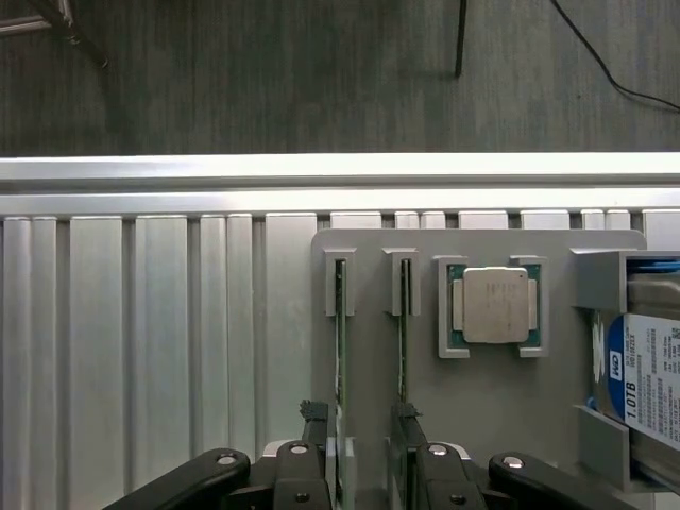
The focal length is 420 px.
Estimate the distance between the camera and the spot at (478, 341). I need it in inches. No need to be exact.
roughly 9 in
Please report the distance between the lens and the processor at (495, 304). I need it in inches. No need to be exact.
roughly 9 in
Please compare the grey holder plate at (482, 424) and the hard drive at (650, 377) and say which is nearer to the camera.
the hard drive
Now find how far the grey holder plate at (482, 424) is from the ram at (341, 352). I need it in inches. No need to be exact.
roughly 4 in
How far does the ram at (341, 352) lie from the point of view of this shot? I need it in inches. No need to be exact.
roughly 9 in
How far does the camera sit from the slatted desk at (159, 352)? I need it in inches. No need to be exact.
roughly 10 in
